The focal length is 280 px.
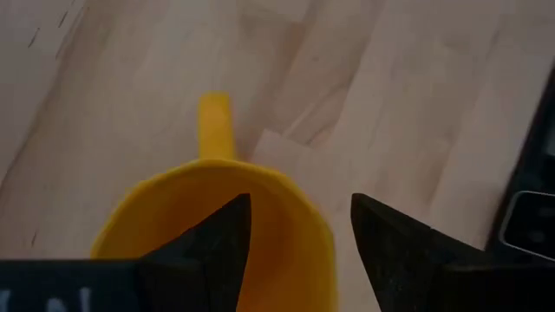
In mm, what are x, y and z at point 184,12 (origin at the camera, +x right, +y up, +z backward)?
(-66, 101, -192)

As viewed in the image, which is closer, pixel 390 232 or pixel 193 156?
pixel 390 232

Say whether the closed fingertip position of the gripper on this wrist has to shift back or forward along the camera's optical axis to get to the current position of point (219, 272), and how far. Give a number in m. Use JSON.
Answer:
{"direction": "back", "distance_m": 0.043}

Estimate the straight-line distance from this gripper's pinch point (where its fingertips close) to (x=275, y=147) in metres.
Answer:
0.096

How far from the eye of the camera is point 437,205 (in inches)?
8.64

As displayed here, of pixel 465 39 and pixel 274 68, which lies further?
pixel 465 39

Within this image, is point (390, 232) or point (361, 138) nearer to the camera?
point (390, 232)

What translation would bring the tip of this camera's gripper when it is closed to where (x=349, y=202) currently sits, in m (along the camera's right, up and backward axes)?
(0.041, -0.013, -0.099)

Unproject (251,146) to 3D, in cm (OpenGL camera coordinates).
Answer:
(-2.0, 0.8, -19.8)

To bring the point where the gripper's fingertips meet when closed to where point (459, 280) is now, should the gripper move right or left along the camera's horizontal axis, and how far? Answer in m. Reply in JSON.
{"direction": "right", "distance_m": 0.024}

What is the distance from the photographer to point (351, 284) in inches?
8.21

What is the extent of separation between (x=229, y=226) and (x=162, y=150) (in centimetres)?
13.3

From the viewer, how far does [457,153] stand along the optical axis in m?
0.222

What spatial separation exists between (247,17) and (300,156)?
10.5 centimetres

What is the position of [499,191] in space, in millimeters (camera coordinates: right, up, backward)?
(181, -26, -228)

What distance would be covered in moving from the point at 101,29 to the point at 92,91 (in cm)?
4.1

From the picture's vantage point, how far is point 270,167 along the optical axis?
20.0cm

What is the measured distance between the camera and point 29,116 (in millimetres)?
177

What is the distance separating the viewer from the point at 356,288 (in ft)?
0.687

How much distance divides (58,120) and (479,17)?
0.321m

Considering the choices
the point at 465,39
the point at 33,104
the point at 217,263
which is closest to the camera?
the point at 217,263

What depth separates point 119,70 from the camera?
0.185 m

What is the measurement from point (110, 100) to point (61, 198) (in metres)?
0.071

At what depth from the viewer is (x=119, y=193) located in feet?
0.607

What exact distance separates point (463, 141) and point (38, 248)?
31.2 centimetres

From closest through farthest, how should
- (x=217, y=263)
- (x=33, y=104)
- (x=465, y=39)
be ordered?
1. (x=217, y=263)
2. (x=33, y=104)
3. (x=465, y=39)

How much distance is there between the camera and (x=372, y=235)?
86mm
